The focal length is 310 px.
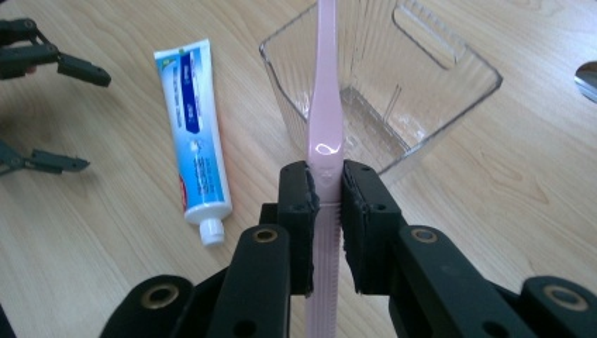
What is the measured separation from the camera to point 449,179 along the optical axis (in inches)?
10.18

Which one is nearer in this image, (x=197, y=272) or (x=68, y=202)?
(x=197, y=272)

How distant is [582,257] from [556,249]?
0.056ft

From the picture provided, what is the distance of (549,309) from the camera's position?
5.2 cm

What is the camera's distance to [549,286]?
57 millimetres

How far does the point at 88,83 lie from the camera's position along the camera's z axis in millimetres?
324

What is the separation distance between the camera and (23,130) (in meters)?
0.31

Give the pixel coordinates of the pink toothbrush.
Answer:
(324, 106)

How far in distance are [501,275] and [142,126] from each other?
33.9 cm

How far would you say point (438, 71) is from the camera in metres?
0.19

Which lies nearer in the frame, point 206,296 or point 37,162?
point 206,296

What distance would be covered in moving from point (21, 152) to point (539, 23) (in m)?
0.53

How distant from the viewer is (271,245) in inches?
2.64

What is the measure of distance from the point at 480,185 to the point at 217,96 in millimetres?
254

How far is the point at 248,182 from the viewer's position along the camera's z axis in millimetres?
272

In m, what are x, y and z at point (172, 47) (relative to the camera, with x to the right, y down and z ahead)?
(-0.136, -0.132, 0.331)

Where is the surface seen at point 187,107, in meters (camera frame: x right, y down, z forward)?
(-0.097, -0.053, 0.268)

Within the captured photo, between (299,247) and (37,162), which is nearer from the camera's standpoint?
(299,247)
